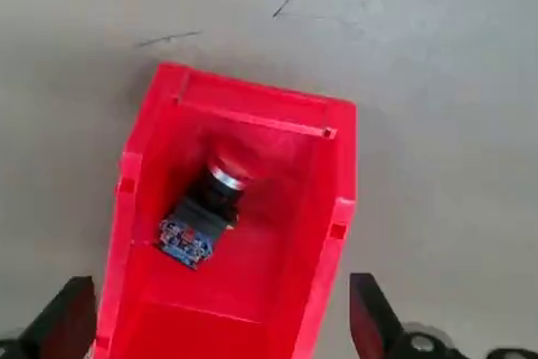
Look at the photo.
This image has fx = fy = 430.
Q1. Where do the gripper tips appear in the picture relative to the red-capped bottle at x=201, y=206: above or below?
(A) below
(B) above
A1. (A)

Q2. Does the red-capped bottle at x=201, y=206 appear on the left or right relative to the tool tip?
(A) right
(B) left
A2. (B)

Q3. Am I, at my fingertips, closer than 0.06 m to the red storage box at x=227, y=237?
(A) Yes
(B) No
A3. (B)

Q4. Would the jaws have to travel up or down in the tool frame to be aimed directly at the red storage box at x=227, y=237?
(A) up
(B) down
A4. (B)

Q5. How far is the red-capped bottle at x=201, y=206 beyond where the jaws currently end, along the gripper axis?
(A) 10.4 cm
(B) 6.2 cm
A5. (A)

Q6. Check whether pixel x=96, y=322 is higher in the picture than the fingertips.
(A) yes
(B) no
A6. (B)

